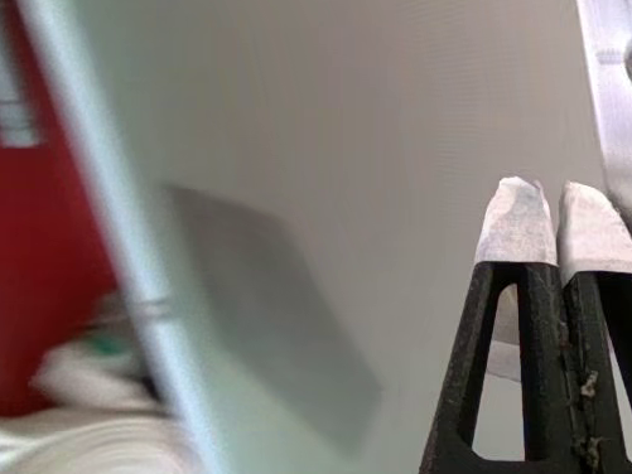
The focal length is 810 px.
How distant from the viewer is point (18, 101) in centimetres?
68.4

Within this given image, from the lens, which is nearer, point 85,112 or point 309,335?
point 309,335

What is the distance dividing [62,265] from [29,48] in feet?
0.673

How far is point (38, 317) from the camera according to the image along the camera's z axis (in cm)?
78.3

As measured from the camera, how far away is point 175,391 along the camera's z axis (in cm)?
67.0

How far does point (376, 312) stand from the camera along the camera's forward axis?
1.313 feet

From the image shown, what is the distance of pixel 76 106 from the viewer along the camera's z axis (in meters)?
0.606

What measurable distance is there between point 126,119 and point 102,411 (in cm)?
27.1

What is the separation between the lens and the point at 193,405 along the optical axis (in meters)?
0.672

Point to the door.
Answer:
(352,37)

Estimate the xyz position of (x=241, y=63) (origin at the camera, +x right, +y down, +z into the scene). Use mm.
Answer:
(-34, -86, 421)

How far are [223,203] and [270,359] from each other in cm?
10.6

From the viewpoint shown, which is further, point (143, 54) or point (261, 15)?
point (143, 54)

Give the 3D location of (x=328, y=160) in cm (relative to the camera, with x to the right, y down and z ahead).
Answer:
(0.8, -3.5, 38.5)

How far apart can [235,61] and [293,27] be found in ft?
0.215

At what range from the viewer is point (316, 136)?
38.8 centimetres

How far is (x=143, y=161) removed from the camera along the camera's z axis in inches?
22.74
